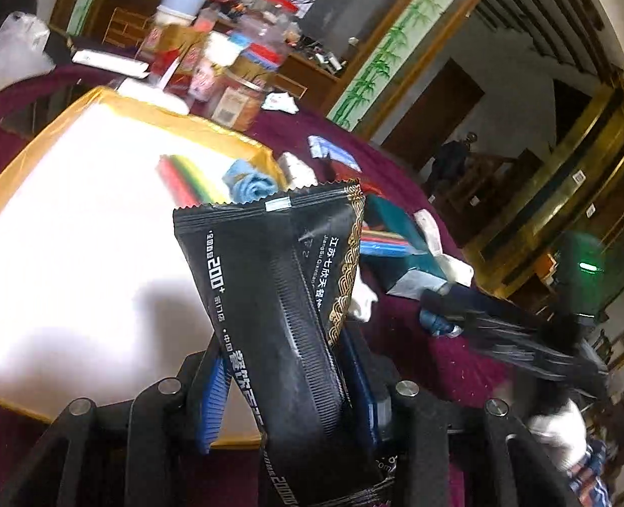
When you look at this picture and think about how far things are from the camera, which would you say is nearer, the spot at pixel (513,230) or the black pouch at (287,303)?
I'd say the black pouch at (287,303).
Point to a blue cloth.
(249,184)
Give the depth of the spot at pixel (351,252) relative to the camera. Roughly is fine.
Close to 100 mm.
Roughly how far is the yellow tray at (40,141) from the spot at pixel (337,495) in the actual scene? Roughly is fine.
I get 277 mm.
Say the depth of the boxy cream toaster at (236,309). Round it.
I don't see the boxy cream toaster anywhere in the frame.
